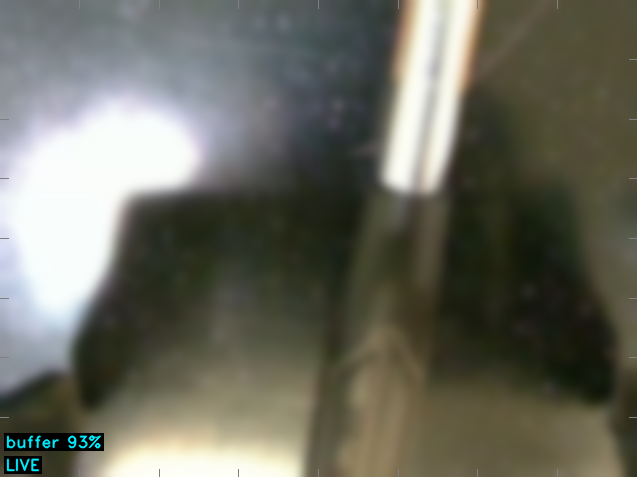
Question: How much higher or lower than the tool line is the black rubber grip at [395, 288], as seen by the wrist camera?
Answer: Up 0.023m.

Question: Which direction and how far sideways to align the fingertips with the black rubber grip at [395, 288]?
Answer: Right 0.007m.

